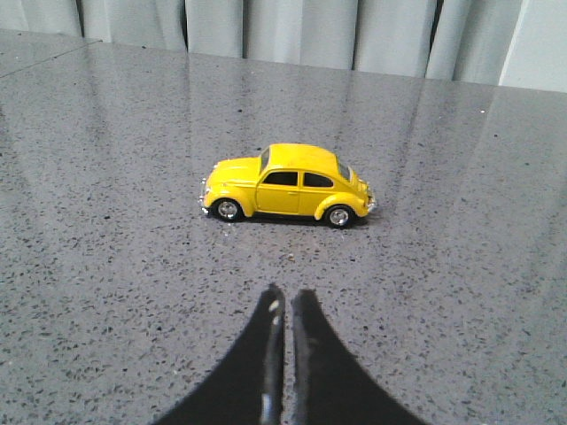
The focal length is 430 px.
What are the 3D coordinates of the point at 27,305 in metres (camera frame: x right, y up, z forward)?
(-0.120, -0.047, 0.202)

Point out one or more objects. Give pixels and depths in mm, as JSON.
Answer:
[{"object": "beetle", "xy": [285, 185], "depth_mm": 262}]

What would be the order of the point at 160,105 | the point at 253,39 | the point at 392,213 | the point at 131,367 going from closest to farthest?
the point at 131,367 → the point at 392,213 → the point at 160,105 → the point at 253,39

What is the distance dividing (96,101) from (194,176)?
18.7 cm

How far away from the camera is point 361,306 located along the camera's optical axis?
0.216 meters

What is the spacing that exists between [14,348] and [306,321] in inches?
5.95

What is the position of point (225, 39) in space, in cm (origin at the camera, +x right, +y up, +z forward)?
(-8.7, 23.2, 61.6)

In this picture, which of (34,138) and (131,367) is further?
(34,138)

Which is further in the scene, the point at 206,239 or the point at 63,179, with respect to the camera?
the point at 63,179

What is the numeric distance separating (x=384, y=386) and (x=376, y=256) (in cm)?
8.6

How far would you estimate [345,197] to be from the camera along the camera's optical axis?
266 millimetres

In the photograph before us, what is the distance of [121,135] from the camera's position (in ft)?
1.211

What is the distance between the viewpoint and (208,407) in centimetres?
6.5

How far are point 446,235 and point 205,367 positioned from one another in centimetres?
17.0

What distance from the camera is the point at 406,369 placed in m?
0.186

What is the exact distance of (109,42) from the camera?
0.639 m

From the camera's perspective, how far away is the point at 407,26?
568 millimetres

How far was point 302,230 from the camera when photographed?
0.268 m
